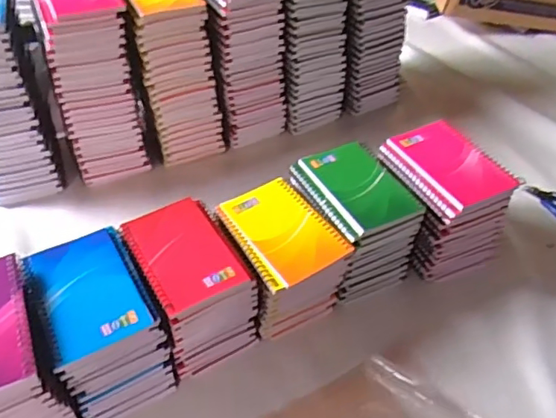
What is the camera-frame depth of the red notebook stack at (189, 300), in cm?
56.5
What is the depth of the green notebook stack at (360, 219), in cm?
62.8
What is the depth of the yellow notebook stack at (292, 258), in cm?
59.2
